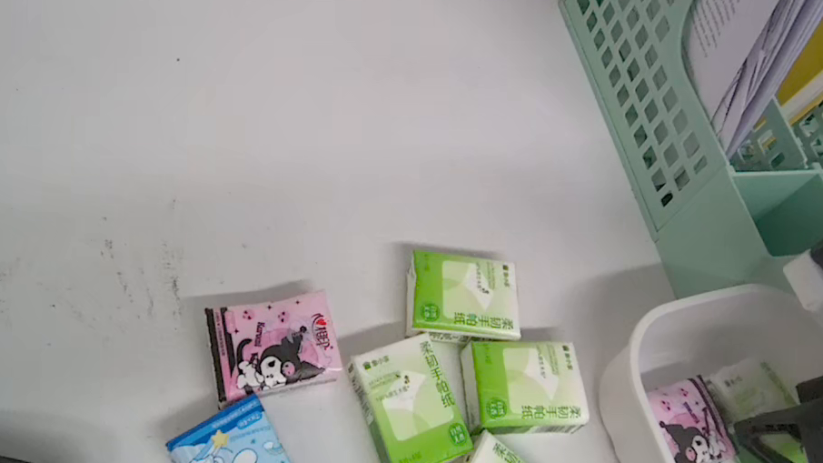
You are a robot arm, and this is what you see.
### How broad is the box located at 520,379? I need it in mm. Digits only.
53

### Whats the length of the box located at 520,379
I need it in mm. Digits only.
79

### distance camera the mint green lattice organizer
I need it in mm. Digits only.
442

